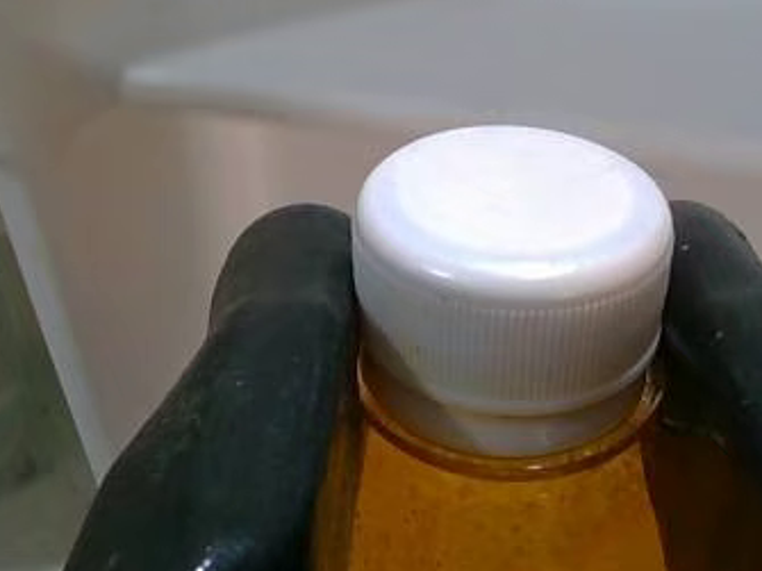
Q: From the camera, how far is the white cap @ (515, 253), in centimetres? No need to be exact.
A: 7 cm
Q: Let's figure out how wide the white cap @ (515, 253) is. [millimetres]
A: 26 mm
